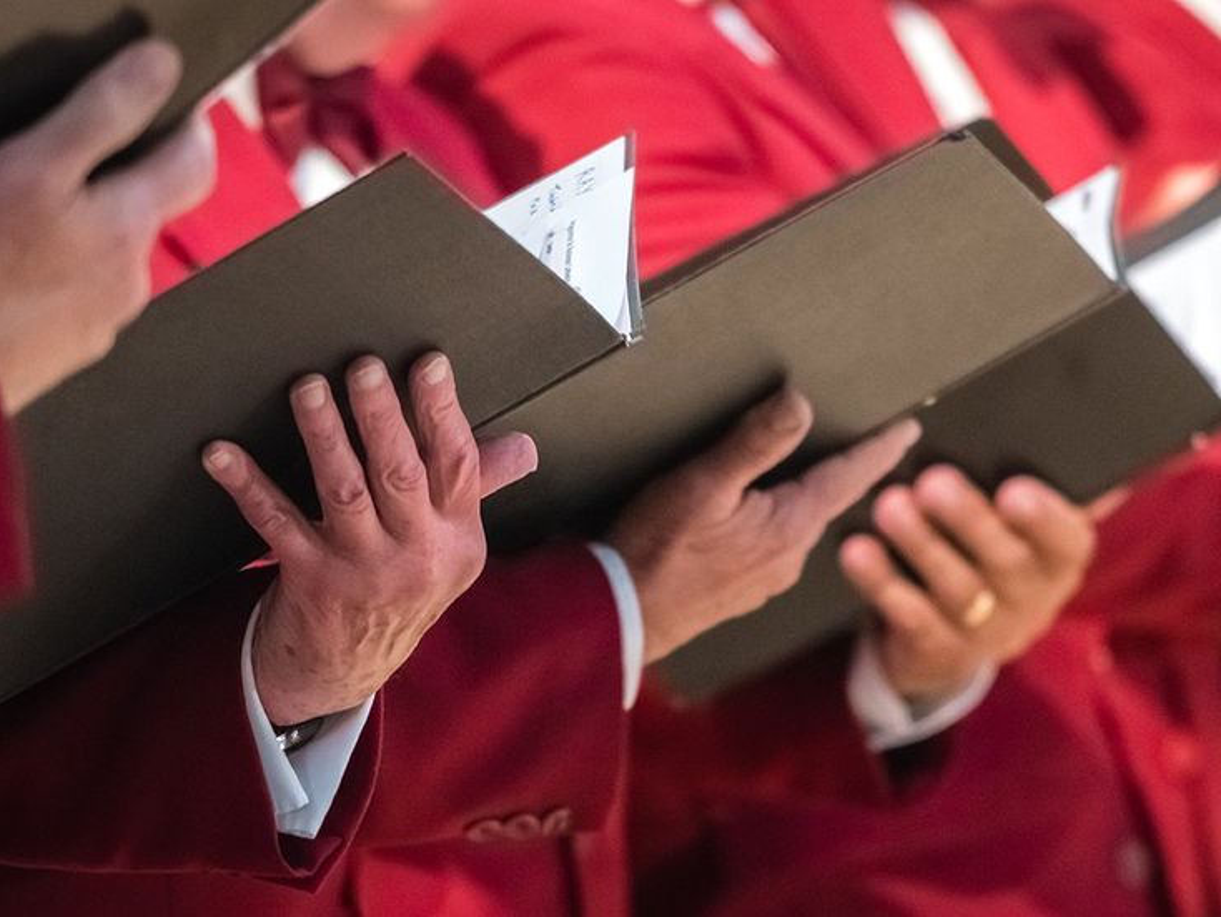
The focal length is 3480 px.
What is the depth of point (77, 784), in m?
1.451
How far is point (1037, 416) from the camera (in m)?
1.726
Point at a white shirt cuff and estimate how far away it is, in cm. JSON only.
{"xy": [305, 764], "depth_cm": 146.5}
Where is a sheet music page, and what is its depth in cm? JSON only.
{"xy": [583, 228], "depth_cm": 142.3}
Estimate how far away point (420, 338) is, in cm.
137.1
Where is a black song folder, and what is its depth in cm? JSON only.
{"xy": [872, 356], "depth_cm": 156.2}
